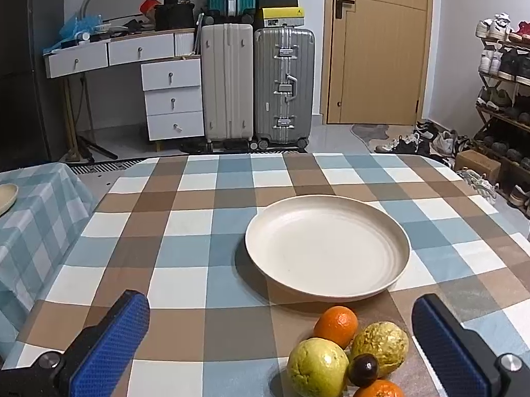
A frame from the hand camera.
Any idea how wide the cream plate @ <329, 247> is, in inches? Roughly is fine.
Probably around 8 in.
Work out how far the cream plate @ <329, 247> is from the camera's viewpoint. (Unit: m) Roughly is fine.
Looks like 0.39 m.
